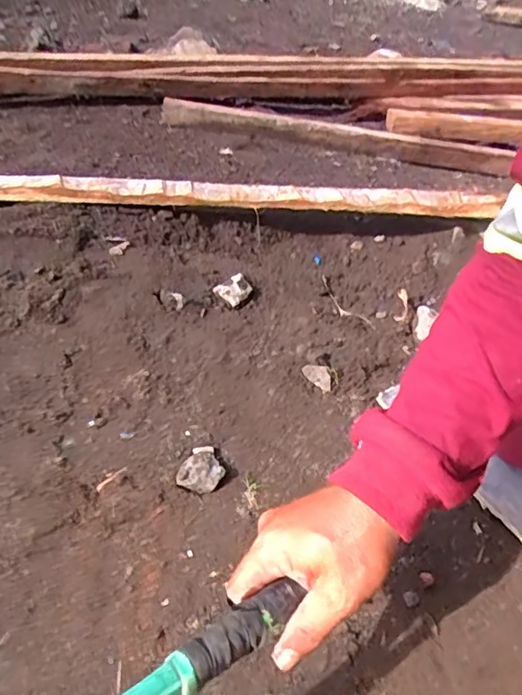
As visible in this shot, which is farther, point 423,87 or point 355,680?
point 423,87

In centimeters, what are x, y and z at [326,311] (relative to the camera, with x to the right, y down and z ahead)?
(9.1, -5.0, 76.8)

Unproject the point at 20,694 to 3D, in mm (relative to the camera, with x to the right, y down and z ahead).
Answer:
(-177, 256, 408)

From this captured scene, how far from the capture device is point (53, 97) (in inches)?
41.86

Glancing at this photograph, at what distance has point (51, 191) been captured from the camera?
30.60 inches

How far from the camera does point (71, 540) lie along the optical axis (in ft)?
1.620

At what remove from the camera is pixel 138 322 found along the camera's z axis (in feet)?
2.142

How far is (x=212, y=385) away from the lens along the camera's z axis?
62.7 centimetres

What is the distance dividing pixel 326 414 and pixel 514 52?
77.57 inches

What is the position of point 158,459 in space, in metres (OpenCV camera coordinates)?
(-0.103, 0.113, 0.559)

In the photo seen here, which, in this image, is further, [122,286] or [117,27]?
[117,27]

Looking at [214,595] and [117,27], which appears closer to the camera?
[214,595]

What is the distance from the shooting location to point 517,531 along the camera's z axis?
533mm

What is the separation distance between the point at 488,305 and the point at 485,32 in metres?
2.146

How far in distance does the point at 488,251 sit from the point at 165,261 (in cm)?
47.5

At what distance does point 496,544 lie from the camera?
534 millimetres

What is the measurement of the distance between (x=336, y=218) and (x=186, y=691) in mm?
780

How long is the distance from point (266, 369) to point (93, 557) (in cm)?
27.6

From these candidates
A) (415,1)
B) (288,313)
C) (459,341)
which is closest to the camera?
(459,341)

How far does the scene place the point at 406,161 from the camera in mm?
1162

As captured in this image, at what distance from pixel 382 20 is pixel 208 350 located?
1818 millimetres

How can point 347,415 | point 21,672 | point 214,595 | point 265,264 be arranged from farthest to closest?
point 265,264 > point 347,415 > point 214,595 > point 21,672

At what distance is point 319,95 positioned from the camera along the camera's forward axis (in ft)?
4.202
